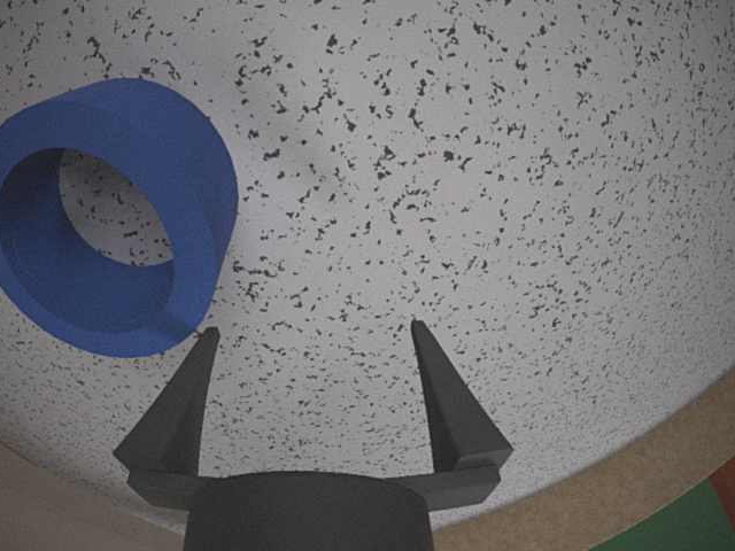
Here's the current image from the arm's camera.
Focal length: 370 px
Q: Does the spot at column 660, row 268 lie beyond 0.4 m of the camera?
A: no
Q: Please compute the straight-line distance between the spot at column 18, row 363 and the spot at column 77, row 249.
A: 0.15 m
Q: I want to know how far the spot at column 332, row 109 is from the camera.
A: 0.13 m
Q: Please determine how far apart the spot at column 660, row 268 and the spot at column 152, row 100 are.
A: 0.31 m
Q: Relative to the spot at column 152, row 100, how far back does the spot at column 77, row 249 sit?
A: 0.04 m
